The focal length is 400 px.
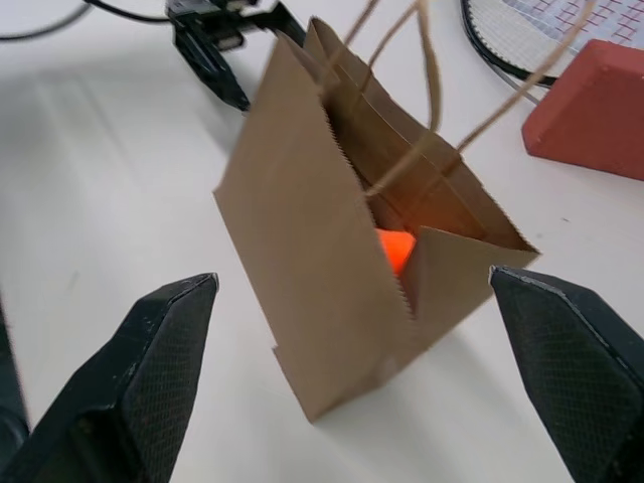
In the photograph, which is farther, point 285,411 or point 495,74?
point 495,74

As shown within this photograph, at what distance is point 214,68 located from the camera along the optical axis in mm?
281

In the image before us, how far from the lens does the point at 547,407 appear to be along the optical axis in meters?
0.08

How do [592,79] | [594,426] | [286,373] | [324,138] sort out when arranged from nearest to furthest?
[594,426], [324,138], [286,373], [592,79]

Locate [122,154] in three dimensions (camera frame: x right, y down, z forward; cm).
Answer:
(-16.5, -7.4, 33.4)

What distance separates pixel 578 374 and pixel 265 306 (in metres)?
0.23

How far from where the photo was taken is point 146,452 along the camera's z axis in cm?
6.2

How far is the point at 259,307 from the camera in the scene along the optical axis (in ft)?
0.94

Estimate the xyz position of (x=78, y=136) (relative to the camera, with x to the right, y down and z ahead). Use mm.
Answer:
(-202, -89, 333)

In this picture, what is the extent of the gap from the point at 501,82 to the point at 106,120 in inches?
18.10

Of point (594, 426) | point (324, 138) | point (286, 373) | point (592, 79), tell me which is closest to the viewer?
point (594, 426)

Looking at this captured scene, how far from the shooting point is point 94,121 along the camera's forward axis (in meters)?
0.34

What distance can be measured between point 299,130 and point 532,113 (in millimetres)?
358

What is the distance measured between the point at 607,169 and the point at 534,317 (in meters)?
0.48

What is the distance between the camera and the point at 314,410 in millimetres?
246

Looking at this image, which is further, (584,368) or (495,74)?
(495,74)

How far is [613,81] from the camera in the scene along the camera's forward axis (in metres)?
0.37

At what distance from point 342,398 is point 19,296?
227mm

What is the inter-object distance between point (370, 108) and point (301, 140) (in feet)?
0.16

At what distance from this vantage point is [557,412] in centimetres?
7.5

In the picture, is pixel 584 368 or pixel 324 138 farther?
pixel 324 138

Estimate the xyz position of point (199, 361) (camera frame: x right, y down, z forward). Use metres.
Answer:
(-0.026, 0.027, 0.089)

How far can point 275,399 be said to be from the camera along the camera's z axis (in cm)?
25.5
